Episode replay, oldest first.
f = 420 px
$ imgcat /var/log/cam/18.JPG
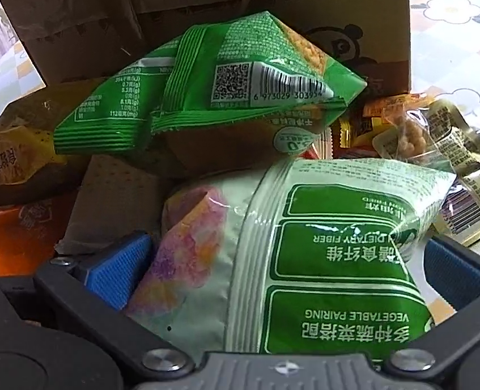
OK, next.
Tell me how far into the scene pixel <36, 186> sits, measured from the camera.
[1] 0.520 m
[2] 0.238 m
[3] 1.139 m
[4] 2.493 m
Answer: 2
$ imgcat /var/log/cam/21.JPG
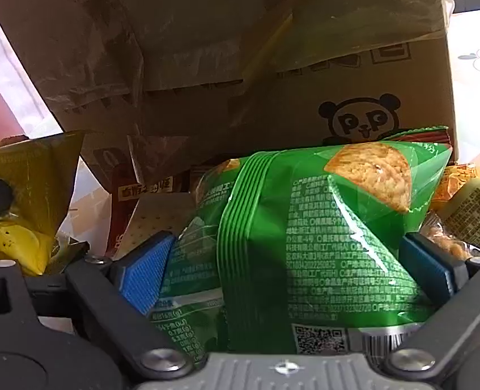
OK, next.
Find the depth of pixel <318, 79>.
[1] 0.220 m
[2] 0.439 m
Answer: 1
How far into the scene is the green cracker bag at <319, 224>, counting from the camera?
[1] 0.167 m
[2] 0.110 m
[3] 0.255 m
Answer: 2
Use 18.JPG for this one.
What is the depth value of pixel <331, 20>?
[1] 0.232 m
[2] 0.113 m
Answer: 1
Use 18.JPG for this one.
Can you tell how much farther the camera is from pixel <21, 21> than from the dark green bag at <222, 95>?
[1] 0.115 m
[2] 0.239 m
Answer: 1
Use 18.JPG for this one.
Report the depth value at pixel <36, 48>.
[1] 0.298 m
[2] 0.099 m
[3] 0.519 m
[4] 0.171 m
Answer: 1
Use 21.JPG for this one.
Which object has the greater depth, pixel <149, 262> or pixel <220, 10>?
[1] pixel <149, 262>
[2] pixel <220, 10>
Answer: 2
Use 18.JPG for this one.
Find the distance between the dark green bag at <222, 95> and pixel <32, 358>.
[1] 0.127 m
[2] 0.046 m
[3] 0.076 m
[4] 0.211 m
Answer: 1
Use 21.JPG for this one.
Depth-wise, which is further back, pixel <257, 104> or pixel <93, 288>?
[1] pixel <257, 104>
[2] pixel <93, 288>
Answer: 1
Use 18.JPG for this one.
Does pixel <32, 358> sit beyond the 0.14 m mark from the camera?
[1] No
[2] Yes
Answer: 1
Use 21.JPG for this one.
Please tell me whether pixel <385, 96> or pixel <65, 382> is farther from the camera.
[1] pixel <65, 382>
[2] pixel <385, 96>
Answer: 2
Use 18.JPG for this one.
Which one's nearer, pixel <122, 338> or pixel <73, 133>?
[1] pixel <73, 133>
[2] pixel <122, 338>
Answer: 2
